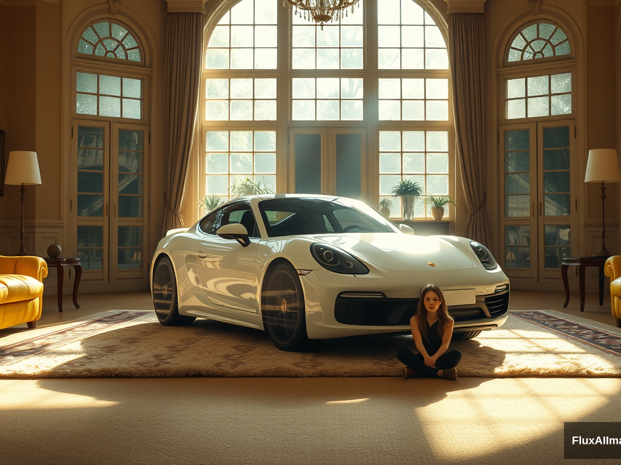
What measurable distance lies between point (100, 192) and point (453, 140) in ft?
17.6

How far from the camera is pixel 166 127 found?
387 inches

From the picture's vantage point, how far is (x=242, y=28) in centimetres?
1023

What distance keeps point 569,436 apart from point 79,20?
913cm

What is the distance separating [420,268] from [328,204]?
1.15 metres

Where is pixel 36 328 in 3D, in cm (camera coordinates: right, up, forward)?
(-233, -82, 558)

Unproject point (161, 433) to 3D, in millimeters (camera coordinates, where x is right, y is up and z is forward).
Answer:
(-541, -728, 2371)

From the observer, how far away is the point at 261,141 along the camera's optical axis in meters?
10.1

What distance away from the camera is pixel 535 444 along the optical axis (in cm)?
218

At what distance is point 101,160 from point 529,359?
752 centimetres

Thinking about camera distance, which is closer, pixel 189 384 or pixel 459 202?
pixel 189 384

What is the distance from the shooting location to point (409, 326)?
11.7ft

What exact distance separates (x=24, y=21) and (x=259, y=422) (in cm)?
856

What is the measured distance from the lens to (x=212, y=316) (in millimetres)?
4733

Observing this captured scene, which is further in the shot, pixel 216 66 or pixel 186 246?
pixel 216 66

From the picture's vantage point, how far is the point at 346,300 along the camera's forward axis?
358 cm

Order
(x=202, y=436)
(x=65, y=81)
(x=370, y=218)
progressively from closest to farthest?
(x=202, y=436) < (x=370, y=218) < (x=65, y=81)

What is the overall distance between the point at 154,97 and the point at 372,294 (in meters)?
7.25

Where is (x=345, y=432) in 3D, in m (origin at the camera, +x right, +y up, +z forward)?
(0.13, -0.72, 2.35)

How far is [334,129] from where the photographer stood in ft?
33.1

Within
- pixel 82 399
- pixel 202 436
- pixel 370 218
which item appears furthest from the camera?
pixel 370 218

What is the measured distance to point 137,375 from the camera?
135 inches

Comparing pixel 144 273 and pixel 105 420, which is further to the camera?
pixel 144 273
